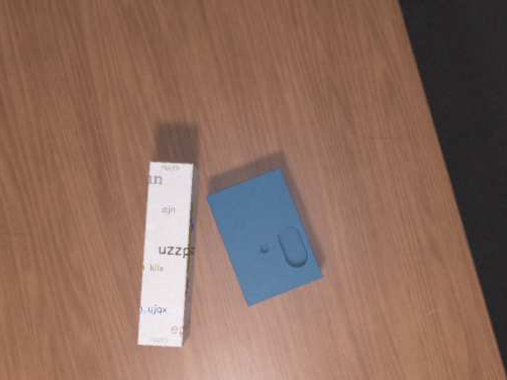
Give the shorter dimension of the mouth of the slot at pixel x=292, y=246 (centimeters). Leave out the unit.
2
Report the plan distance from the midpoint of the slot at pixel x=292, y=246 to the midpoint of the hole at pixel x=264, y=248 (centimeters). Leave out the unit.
2
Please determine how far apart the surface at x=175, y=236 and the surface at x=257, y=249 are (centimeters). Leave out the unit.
7
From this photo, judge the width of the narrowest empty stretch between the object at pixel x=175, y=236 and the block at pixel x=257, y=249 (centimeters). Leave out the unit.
1
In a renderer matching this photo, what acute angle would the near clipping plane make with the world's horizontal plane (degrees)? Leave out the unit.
5
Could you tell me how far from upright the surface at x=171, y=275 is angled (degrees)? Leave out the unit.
90
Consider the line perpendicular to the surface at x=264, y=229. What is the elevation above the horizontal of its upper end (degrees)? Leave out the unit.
90
